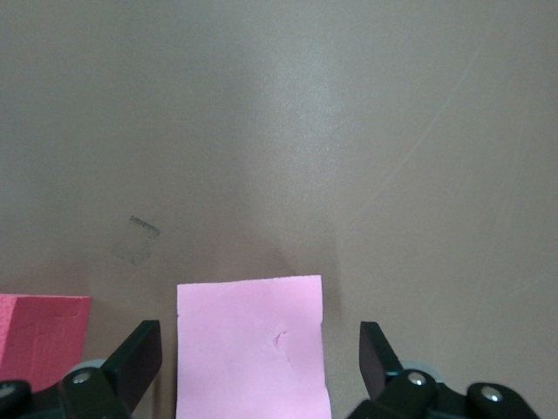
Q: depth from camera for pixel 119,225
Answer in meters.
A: 0.207 m from the camera.
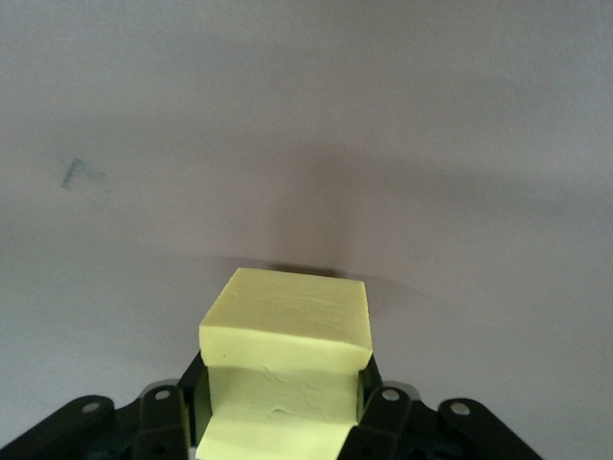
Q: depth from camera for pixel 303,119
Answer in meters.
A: 0.172 m from the camera.
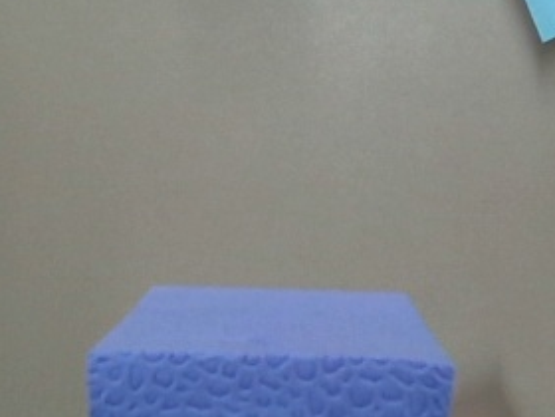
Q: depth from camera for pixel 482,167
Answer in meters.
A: 0.423 m from the camera.
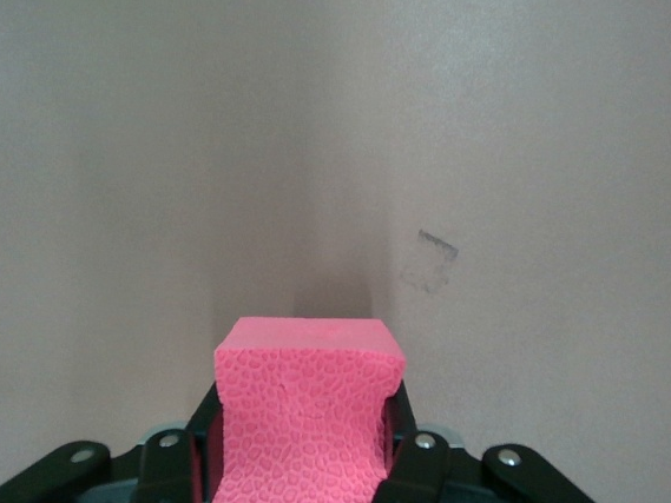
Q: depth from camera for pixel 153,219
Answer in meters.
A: 0.214 m from the camera.
